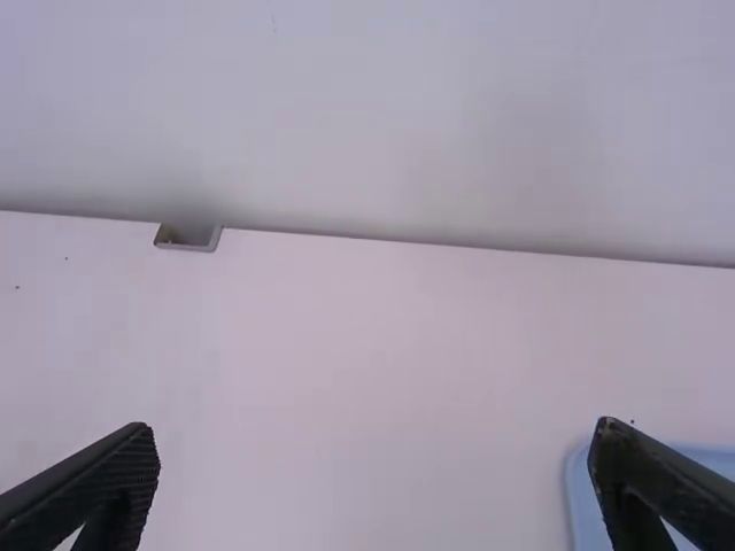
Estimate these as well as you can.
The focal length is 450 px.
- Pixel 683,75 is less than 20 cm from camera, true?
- No.
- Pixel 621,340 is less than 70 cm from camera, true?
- Yes.
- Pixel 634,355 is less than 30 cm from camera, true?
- No.
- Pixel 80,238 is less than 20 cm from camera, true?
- No.
